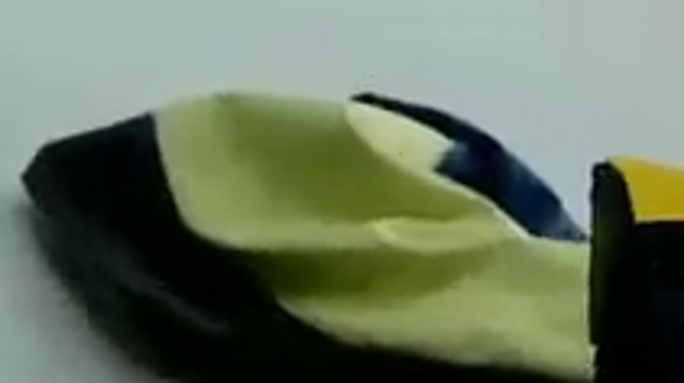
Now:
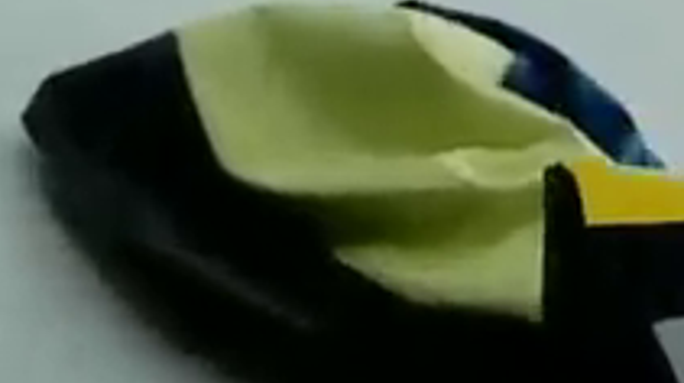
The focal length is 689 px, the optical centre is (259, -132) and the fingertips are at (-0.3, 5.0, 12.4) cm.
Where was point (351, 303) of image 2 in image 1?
[289, 341]
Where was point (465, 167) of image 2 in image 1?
[389, 232]
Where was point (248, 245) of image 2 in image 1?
[208, 291]
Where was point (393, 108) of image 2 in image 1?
[331, 182]
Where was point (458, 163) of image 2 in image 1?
[384, 230]
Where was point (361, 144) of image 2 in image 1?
[306, 210]
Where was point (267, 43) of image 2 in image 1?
[230, 125]
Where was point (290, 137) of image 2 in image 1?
[246, 202]
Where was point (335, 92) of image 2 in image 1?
[285, 167]
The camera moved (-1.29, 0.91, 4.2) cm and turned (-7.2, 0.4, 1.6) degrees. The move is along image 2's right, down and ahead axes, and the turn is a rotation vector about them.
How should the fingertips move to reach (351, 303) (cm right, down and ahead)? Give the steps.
Same point in image 1: (289, 341)
Lens distortion: too large to triangulate
Estimated depth ≈ 15.6 cm
Right of the camera ≈ 2.5 cm
Down from the camera ≈ 11.6 cm
Offset = (right, down, depth) - fingertips = (2.5, 11.6, 15.6) - (-0.3, 5.0, 12.4) = (2.8, 6.6, 3.2) cm
Between the fingers? no
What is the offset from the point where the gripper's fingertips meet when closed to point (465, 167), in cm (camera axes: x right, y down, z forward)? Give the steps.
Same point in image 1: (389, 232)
Lens distortion: large, but it mostly cancels out here
With the camera's turn undone = (389, 232) rotated by (7.2, -0.4, -1.6) degrees = (385, 124)
Disparity in x = 385 - 465 = -80 px
Pixels from centre = 385 - 259 = 126 px
Depth = (focal length · move right - pixels from centre · move ahead) / disparity = (689 · (-1.29) - 126 · 4.2) / (-80) = (-888.81 - 529.2) / (-80) = -1418.01 / (-80) = 17.7 cm
Right of the camera ≈ 5.9 cm
Down from the camera ≈ 8.5 cm
Offset = (right, down, depth) - fingertips = (5.9, 8.5, 17.7) - (-0.3, 5.0, 12.4) = (6.2, 3.5, 5.3) cm
Between the fingers? no
